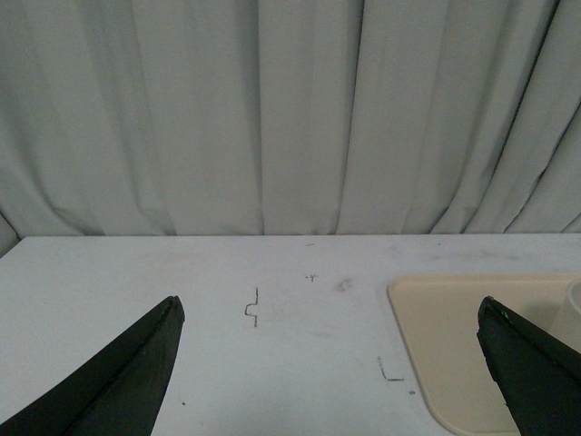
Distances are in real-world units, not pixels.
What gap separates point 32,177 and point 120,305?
0.242m

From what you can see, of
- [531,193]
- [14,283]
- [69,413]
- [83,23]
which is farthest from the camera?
[531,193]

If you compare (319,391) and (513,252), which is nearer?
(319,391)

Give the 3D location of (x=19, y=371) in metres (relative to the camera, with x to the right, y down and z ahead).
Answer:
(-0.285, 0.156, 0.378)

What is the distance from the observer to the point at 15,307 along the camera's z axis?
461 mm

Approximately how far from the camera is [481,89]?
47.6cm

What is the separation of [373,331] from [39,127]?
507mm

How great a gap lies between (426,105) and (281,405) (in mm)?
398

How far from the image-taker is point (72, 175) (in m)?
0.524

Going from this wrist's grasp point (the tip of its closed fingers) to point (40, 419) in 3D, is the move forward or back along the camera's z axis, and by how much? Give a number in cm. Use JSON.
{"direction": "back", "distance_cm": 4.2}

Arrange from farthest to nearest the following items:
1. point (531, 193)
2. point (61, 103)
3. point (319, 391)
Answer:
point (531, 193), point (61, 103), point (319, 391)

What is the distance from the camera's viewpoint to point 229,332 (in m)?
0.426

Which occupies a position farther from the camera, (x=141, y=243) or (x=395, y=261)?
(x=141, y=243)

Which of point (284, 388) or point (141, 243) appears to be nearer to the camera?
point (284, 388)

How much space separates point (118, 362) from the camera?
2.84 inches

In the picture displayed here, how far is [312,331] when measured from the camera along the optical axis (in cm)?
42.8

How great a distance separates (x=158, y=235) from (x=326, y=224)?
280 millimetres

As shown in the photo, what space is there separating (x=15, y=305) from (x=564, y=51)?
0.756 metres

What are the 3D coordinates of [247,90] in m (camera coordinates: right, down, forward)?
(-0.054, -0.167, 0.455)

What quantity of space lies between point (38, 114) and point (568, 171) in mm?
750

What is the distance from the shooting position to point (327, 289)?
0.495 meters

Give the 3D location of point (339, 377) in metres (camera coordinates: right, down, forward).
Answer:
(0.051, 0.159, 0.373)

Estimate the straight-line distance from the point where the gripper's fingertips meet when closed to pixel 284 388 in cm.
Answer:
29.7

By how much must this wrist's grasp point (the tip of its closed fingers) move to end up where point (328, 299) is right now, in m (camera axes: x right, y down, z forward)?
(0.041, 0.078, 0.375)

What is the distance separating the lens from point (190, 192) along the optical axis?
1.765 ft

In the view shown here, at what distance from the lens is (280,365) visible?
0.385 metres

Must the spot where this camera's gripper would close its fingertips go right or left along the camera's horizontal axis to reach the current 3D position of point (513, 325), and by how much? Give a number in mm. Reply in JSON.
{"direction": "right", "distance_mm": 45}
